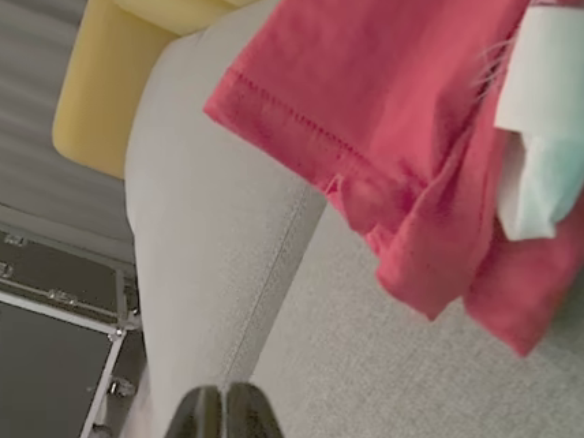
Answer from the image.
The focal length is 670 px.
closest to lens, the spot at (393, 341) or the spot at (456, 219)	the spot at (456, 219)
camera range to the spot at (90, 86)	105 in
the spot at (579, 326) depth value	7 in
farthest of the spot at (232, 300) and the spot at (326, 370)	the spot at (232, 300)
